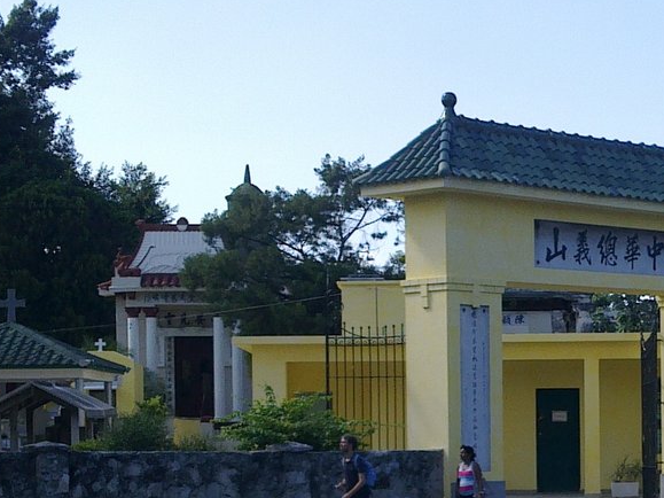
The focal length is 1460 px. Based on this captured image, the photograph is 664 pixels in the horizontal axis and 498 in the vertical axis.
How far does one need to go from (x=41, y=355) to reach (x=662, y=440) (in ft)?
45.4

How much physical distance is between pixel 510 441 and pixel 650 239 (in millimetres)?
10445

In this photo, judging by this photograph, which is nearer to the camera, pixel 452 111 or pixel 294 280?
pixel 452 111

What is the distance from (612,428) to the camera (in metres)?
33.5

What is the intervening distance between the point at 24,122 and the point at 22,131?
410mm

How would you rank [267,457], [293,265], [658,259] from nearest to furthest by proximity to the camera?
[267,457], [658,259], [293,265]

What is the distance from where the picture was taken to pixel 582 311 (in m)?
43.5

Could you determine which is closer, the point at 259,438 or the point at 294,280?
the point at 259,438

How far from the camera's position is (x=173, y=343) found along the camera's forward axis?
53.5 m

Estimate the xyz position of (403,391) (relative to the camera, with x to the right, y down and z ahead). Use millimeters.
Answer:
(1458, 2928, 29976)

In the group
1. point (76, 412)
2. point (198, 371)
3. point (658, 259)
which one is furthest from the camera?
point (198, 371)

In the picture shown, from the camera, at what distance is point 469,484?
21.2 meters

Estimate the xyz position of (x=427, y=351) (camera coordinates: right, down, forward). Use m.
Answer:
(1.44, 1.55, 22.06)

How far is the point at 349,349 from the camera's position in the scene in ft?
102

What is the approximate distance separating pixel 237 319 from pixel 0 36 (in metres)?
27.1

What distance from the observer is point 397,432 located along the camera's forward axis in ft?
97.1

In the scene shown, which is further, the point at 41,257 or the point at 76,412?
the point at 41,257

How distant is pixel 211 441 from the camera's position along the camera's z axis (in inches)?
1041

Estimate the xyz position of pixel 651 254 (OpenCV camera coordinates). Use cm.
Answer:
(539, 9, 2455)

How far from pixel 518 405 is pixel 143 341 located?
72.9 feet

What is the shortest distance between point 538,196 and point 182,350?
3244 cm

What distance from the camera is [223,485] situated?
2009cm

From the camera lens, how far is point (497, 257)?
2251 cm
